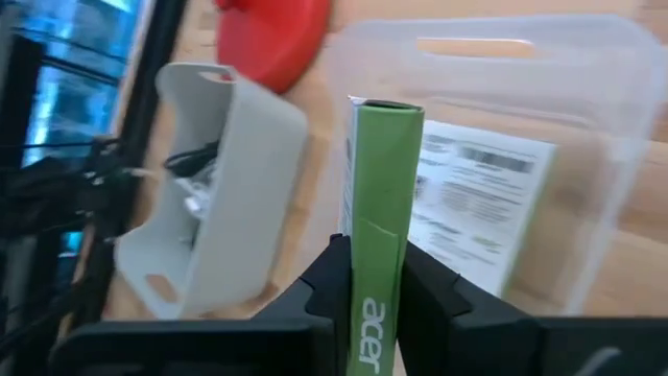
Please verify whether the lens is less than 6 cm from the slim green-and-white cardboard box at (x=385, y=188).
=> No
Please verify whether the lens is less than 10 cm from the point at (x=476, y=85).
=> No
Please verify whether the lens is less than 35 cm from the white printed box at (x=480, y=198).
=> Yes
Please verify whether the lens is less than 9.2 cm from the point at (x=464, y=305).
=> Yes
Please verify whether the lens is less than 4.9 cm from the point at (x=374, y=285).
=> No
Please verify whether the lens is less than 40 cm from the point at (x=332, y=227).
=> Yes
